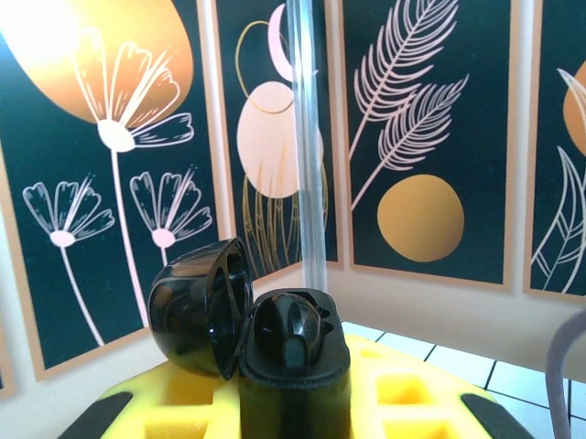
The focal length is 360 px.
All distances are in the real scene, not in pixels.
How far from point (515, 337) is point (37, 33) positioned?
87.4 cm

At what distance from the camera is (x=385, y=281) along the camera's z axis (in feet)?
2.640

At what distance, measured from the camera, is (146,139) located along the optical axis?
1.827ft

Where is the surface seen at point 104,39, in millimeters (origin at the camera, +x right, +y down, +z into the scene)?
(-259, -253, 499)

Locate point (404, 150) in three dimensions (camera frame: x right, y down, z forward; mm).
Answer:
(228, -144, 730)

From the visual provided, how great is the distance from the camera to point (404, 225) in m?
0.759

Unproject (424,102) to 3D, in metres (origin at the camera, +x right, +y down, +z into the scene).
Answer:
(0.254, -0.227, 0.688)

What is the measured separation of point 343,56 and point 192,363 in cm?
81.6

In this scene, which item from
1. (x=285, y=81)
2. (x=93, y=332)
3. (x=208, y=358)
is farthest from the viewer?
(x=285, y=81)

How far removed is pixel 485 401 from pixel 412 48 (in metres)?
0.745

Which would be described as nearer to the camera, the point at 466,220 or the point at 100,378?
the point at 100,378

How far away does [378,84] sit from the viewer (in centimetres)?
73.7

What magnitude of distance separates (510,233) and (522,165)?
0.397ft

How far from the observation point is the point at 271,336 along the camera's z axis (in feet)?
0.216

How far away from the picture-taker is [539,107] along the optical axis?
1.902 ft

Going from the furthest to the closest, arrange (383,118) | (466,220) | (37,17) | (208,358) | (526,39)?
(383,118), (466,220), (526,39), (37,17), (208,358)

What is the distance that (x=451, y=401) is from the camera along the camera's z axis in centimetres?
6.1

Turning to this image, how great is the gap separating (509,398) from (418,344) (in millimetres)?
180

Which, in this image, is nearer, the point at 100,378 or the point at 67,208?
the point at 67,208

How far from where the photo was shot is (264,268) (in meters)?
0.784

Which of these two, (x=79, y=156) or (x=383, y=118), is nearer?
(x=79, y=156)

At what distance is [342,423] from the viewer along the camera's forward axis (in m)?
0.058

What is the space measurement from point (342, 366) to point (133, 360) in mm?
590
